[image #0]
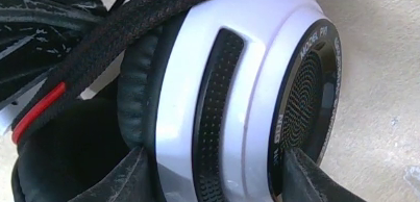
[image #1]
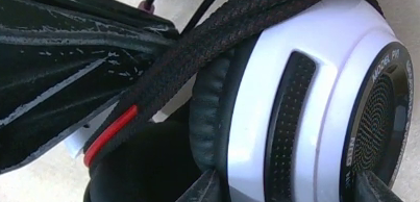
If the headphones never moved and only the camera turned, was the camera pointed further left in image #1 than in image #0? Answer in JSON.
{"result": "yes"}

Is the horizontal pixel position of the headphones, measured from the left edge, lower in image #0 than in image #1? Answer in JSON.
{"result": "yes"}

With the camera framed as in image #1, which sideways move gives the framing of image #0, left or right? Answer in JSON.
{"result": "right"}

